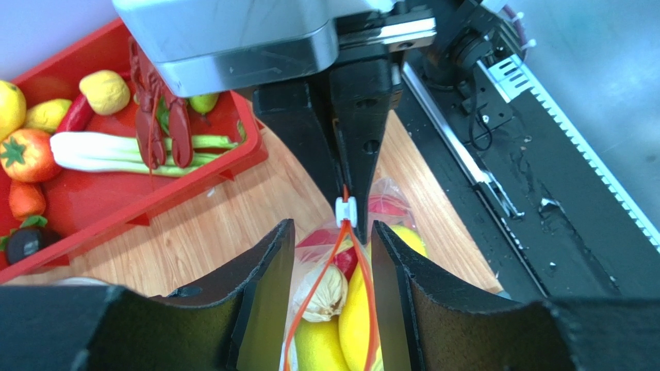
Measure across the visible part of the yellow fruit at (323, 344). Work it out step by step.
Physical size ≈ 3.6 cm
Edges: (296, 347), (339, 343)
Size in the image = √((339 − 296)² + (347 − 343)²) = 43 px
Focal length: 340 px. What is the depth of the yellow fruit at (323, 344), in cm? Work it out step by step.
Distance from the camera = focal length × physical size ÷ size in the image = 340 × 3.6 ÷ 43 = 28.5 cm
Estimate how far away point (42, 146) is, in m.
0.496
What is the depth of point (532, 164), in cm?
39.3
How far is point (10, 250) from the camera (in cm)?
46.0
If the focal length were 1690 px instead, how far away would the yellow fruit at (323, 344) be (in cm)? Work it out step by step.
Distance from the camera = focal length × physical size ÷ size in the image = 1690 × 3.6 ÷ 43 = 141.5 cm
